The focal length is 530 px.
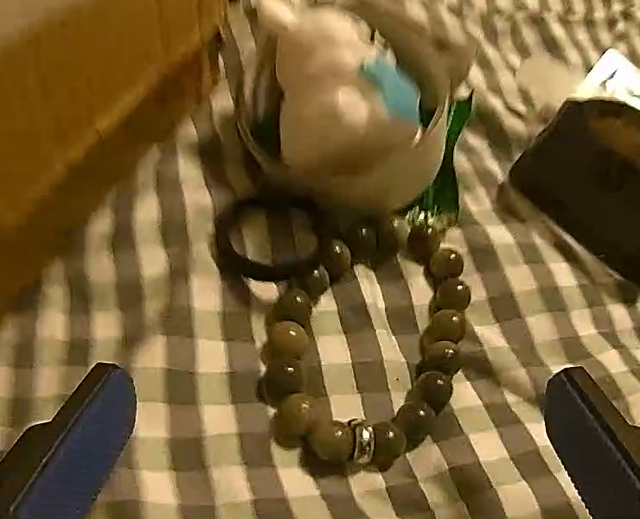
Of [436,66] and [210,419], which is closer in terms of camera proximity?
[210,419]

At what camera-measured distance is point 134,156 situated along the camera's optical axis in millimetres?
187

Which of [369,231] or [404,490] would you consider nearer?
[404,490]

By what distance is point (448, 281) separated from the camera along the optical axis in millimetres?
173

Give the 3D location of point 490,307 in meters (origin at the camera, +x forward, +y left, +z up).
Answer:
(0.171, -0.057, -0.017)

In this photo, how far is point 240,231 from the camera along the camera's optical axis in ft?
0.589

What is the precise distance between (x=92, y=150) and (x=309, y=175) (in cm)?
7.0

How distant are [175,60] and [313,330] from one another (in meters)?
0.104

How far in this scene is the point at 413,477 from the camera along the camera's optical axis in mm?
135

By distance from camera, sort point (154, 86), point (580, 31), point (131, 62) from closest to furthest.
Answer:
point (131, 62)
point (154, 86)
point (580, 31)

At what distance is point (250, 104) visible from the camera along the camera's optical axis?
189mm

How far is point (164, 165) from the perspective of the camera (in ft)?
0.634

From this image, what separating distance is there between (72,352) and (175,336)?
34 mm

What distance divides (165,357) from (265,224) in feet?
0.193

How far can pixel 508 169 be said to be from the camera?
212mm

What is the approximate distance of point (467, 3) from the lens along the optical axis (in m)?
0.271

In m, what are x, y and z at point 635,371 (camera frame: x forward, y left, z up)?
(0.153, -0.105, -0.040)
